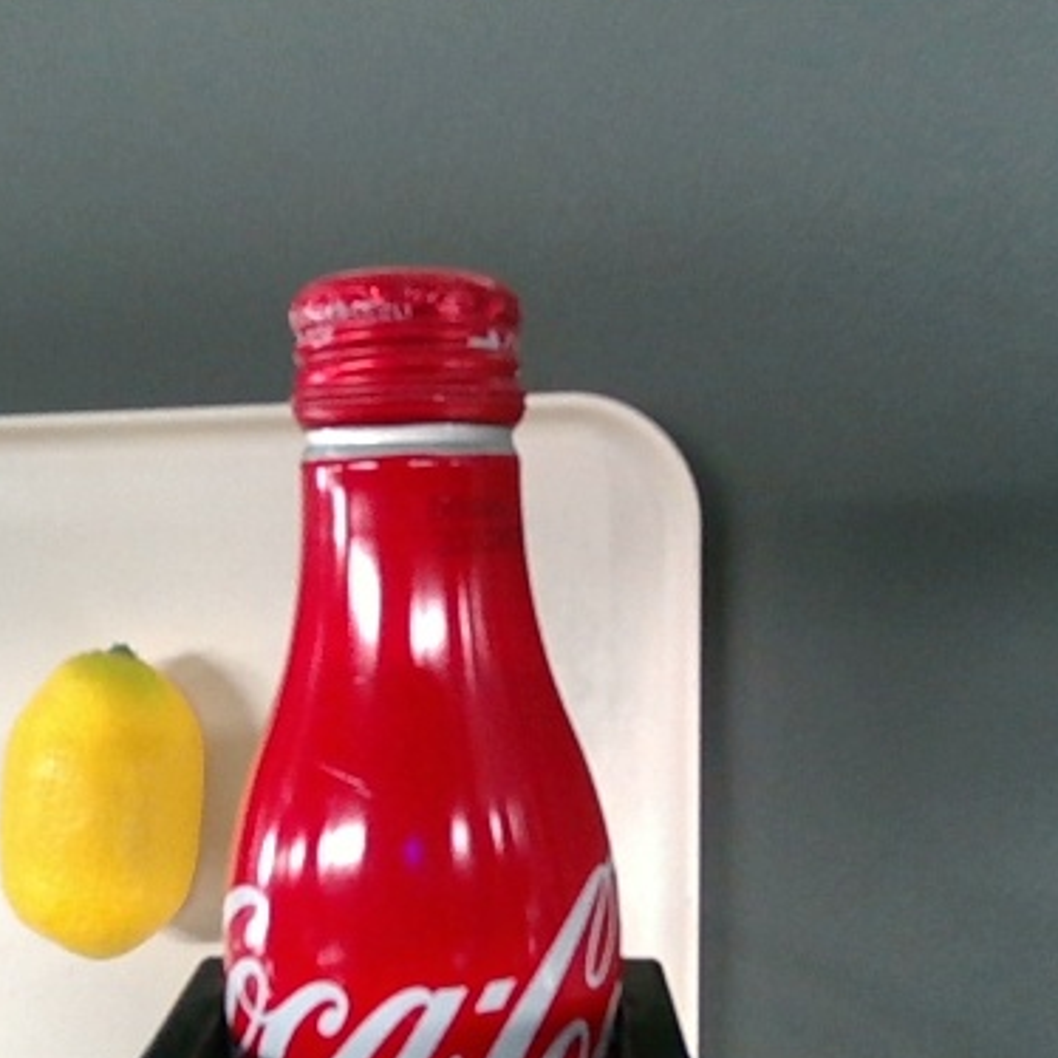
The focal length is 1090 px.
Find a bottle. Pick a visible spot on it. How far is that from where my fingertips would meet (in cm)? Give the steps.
Where the fingertips would meet: at (417, 1012), depth: about 15.5 cm
Bottle: at (420, 954), depth: about 11.5 cm
Forward = object depth - fingertip depth = 11.5 - 15.5 = -4.0 cm
Right of the fingertips: about 0.3 cm
Down from the fingertips: about -2.0 cm
Total distance = sqrt(forward^2 + right^2 + down^2) = sqrt((-4.0)^2 + 0.3^2 + (-2.0)^2) = 4.5 cm
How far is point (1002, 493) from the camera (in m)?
0.283
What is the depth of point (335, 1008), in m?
0.117
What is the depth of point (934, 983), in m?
0.288
